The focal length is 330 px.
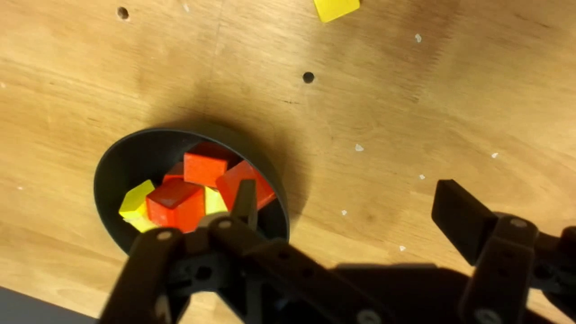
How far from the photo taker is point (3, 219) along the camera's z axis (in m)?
0.419

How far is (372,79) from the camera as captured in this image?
0.261 metres

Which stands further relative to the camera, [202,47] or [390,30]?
[202,47]

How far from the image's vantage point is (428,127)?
0.893 ft

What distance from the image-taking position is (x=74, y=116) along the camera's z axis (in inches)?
12.79

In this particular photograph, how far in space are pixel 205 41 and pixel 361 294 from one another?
24.8 centimetres

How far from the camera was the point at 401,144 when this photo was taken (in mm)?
284

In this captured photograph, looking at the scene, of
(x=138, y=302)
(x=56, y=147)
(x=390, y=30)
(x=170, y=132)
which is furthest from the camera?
(x=56, y=147)

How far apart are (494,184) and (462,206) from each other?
18.6 centimetres

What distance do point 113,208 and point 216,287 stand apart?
0.727 feet

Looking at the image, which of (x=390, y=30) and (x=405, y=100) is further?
(x=405, y=100)

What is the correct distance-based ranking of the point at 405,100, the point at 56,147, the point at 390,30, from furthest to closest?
the point at 56,147, the point at 405,100, the point at 390,30

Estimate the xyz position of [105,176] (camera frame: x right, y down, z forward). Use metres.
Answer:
(-0.156, 0.010, 0.280)

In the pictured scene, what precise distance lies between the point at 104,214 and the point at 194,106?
0.403ft

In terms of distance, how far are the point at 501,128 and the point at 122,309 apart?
28.6 centimetres

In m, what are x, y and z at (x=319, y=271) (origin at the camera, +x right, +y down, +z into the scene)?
(0.008, 0.027, 0.084)

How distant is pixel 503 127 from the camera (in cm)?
26.3

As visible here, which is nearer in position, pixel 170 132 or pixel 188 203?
pixel 188 203

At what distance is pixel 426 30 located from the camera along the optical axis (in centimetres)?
23.8

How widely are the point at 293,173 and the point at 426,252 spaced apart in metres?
0.160

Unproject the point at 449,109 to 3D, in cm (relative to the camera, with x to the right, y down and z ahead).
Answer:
(12.7, -4.4, 26.3)

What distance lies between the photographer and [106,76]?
0.979 ft

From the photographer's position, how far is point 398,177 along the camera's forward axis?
0.983 ft
